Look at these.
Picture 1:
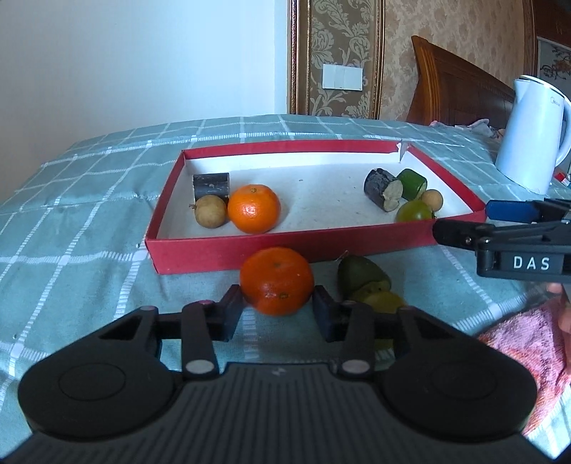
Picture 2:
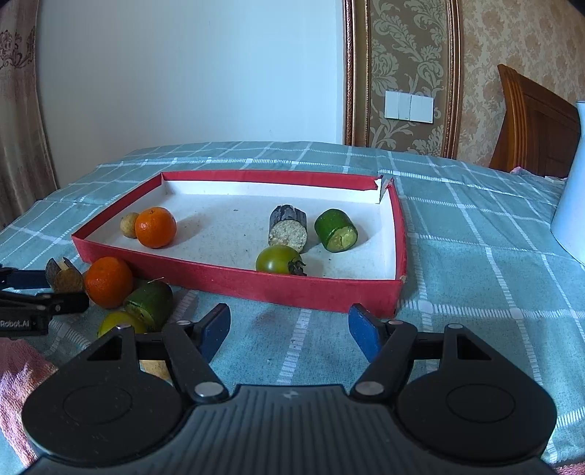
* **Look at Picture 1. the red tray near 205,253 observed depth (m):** 0.17
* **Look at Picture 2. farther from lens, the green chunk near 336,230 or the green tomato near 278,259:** green chunk
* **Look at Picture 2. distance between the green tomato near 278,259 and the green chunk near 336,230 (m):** 0.06
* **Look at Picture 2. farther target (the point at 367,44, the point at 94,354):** point at 367,44
